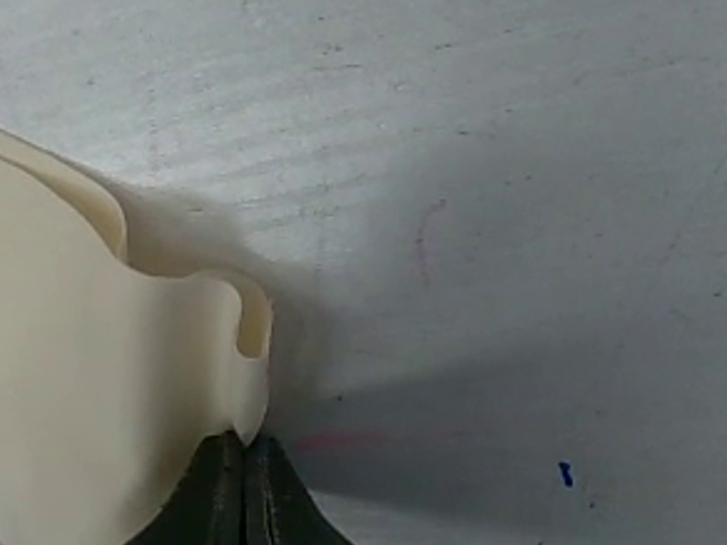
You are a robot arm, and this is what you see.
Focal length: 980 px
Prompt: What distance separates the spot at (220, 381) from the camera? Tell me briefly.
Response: Approximately 0.141 m.

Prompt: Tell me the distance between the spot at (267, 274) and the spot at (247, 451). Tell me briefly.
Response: ~0.026 m

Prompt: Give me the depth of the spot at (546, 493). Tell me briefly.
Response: 0.138 m or so.

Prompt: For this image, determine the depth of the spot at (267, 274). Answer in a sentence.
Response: I'd say 0.133 m.

